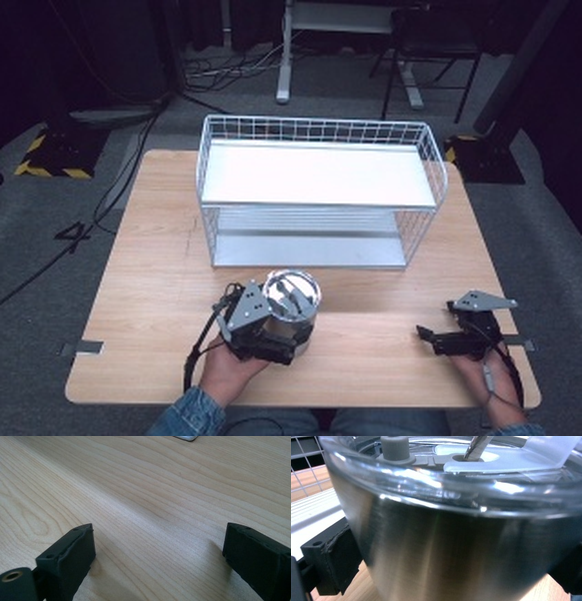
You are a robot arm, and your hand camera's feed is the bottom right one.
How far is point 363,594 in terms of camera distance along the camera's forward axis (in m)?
0.163

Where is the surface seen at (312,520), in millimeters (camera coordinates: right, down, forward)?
(-192, 2, 227)

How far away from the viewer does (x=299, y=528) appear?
214 millimetres

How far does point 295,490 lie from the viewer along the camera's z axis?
30.4cm

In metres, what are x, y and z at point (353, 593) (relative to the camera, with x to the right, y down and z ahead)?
(-0.090, 0.082, 0.160)

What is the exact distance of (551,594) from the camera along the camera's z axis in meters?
0.174

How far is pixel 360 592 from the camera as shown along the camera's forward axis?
16.4 cm

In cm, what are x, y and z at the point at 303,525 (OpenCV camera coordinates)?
(-19.7, 0.9, 21.9)

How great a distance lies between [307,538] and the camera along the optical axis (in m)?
0.202

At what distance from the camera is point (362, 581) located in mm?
171

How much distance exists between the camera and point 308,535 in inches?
8.07

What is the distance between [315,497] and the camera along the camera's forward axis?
0.274 meters

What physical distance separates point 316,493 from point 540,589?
415 millimetres
